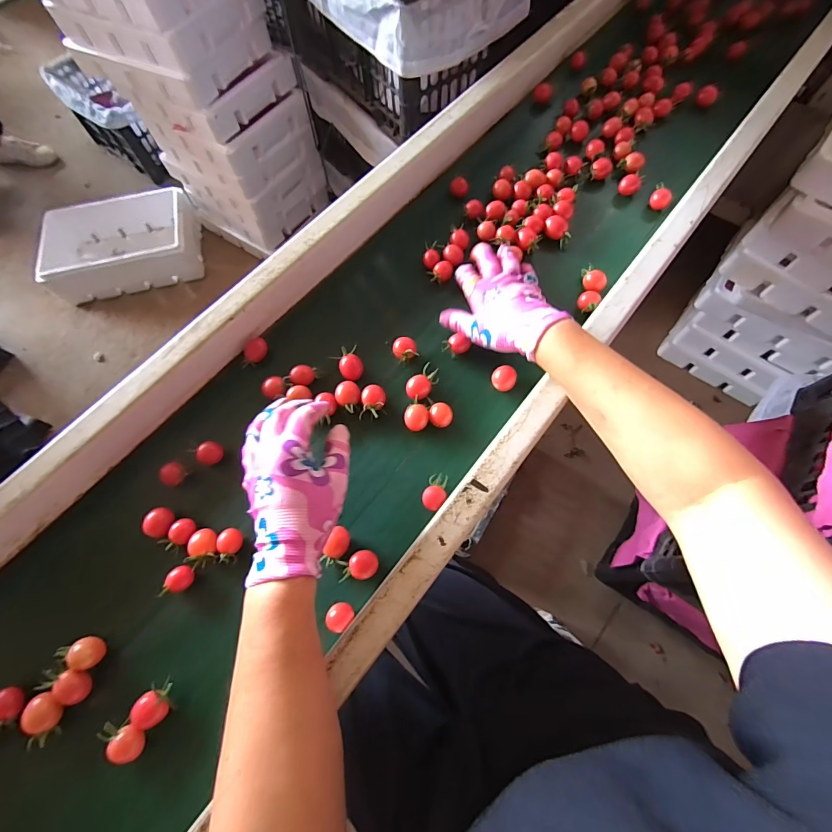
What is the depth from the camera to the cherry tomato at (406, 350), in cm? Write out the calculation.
Edges: (391, 350), (417, 350)
Real size parallel to the image plane ≈ 3.0 cm
Size in pixels = 417 − 391 = 26 px
Focal length ≈ 400 px
Distance from the camera = focal length × real size ÷ size in pixels = 400 × 3.0 ÷ 26 = 46.2 cm
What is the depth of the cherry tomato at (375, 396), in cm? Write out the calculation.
Edges: (374, 384), (374, 410)
Real size parallel to the image plane ≈ 3.0 cm
Size in pixels = 410 − 384 = 26 px
Distance from the camera = focal length × real size ÷ size in pixels = 400 × 3.0 ÷ 26 = 46.2 cm
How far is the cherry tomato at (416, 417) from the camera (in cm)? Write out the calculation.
Edges: (416, 403), (416, 432)
Real size parallel to the image plane ≈ 3.2 cm
Size in pixels = 432 − 403 = 29 px
Distance from the camera = focal length × real size ÷ size in pixels = 400 × 3.2 ÷ 29 = 44.1 cm
